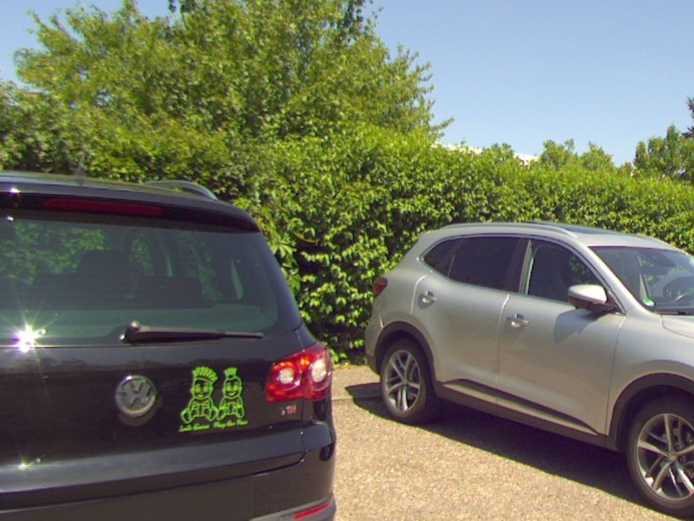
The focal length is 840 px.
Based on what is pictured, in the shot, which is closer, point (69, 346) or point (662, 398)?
point (69, 346)

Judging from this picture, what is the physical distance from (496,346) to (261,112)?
5.91m

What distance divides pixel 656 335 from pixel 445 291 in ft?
6.66

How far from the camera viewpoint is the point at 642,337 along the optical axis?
4.84 m

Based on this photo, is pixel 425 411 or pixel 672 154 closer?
pixel 425 411

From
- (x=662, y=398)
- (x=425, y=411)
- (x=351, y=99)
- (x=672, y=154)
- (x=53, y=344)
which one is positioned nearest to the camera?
(x=53, y=344)

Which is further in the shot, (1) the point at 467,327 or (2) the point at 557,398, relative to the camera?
(1) the point at 467,327

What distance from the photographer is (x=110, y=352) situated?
2.65 metres

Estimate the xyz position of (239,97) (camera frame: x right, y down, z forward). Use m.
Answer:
(-1.18, -1.80, 10.10)

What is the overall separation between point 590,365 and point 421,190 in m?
4.71

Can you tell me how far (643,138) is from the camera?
1919 centimetres

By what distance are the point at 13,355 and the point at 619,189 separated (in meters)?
9.81

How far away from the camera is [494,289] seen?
20.2ft

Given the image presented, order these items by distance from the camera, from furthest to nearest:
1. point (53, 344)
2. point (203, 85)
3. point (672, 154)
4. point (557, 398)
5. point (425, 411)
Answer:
point (672, 154) → point (203, 85) → point (425, 411) → point (557, 398) → point (53, 344)

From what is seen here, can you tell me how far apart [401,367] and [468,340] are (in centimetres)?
94

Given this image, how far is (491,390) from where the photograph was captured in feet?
19.5

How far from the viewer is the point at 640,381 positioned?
15.9 feet

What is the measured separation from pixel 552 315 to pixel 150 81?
643cm

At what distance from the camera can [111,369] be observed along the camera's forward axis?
263 cm

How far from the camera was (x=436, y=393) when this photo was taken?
665cm

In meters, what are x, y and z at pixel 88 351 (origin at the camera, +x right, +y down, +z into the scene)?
(-0.74, 0.26, 2.65)

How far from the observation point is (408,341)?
6.94 m

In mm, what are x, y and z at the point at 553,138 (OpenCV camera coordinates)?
(11939, -6781, 47146)
